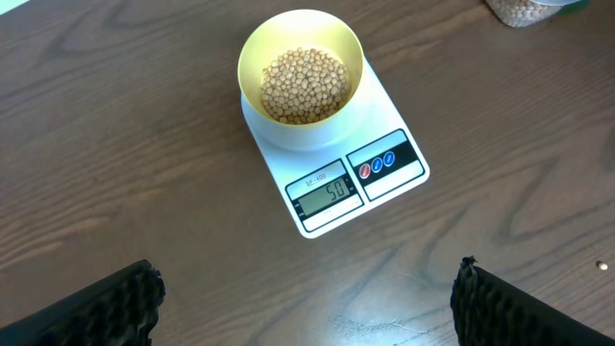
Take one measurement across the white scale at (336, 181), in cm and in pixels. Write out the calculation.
True size ≈ 14.9 cm
Opposite edges: (275, 180), (400, 117)
Size in pixels = √((400 − 275)² + (180 − 117)²) = 140 px
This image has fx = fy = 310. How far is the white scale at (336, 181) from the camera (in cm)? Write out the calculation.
Distance from the camera = focal length × true size / size in pixels = 310 × 14.9 / 140 = 33.0 cm
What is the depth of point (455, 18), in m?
0.38
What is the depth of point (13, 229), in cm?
36.8
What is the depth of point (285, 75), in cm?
32.3
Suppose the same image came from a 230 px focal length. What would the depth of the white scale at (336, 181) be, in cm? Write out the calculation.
Distance from the camera = focal length × true size / size in pixels = 230 × 14.9 / 140 = 24.5 cm
